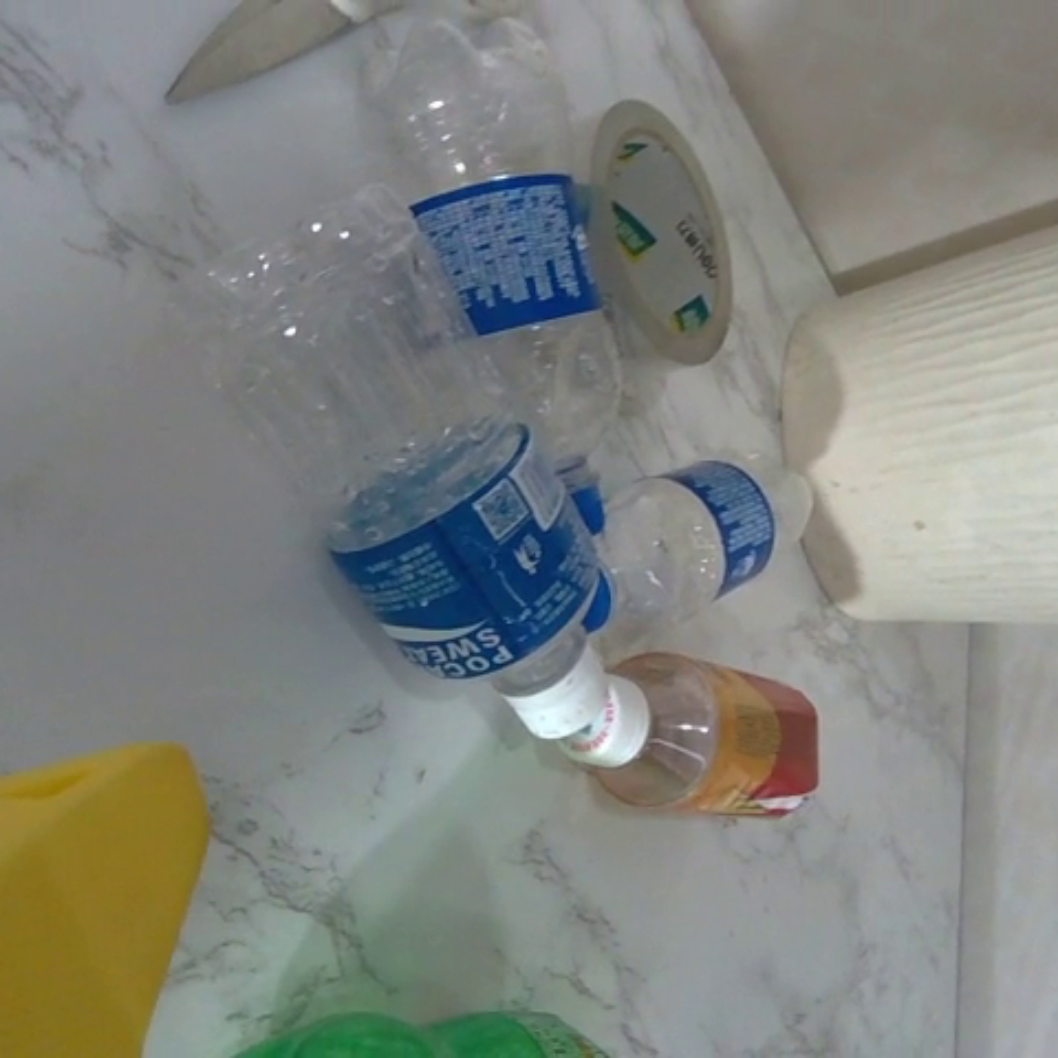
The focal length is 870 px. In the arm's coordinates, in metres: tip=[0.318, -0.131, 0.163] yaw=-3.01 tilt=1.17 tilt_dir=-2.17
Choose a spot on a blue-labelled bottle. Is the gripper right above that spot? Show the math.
Blue-labelled bottle: pixel (466, 554)
Going straight down, the gripper lands at: (19, 758)
Offset right in the image ≈ 0.068 m
Offset up in the image ≈ 0.049 m
Image right, in the arm's axes = (cos(yaw), sin(yaw)) = (cos(-3.01), sin(-3.01)) = (-0.991, -0.131)
Image up, in the arm's axes = (-sin(yaw), cos(yaw)) = (0.131, -0.991)
Move = offset right × image right + offset up × image up = 0.068 × (-0.991, -0.131) + 0.049 × (0.131, -0.991) = (-0.061, -0.057) m
Goal = tip + move = (0.318, -0.131) + (-0.061, -0.057) = (0.257, -0.188) m
Distance to move = √((-0.061)² + (-0.057)²) = 0.083 m
Lined up (within 0.02 m)? 0.083 ≥ 0.02, so no
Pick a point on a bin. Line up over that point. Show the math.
Bin: pixel (1028, 441)
Going straight down, the gripper lands at: (19, 758)
Offset right in the image ≈ 0.368 m
Offset up in the image ≈ 0.152 m
Image right, in the arm's axes = (cos(yaw), sin(yaw)) = (cos(-3.01), sin(-3.01)) = (-0.991, -0.131)
Image up, in the arm's axes = (-sin(yaw), cos(yaw)) = (0.131, -0.991)
Move = offset right × image right + offset up × image up = 0.368 × (-0.991, -0.131) + 0.152 × (0.131, -0.991) = (-0.345, -0.199) m
Goal = tip + move = (0.318, -0.131) + (-0.345, -0.199) = (-0.027, -0.330) m
Distance to move = √((-0.345)² + (-0.199)²) = 0.398 m
Lined up to begin with (within 0.02 m)? 0.398 ≥ 0.02, so no
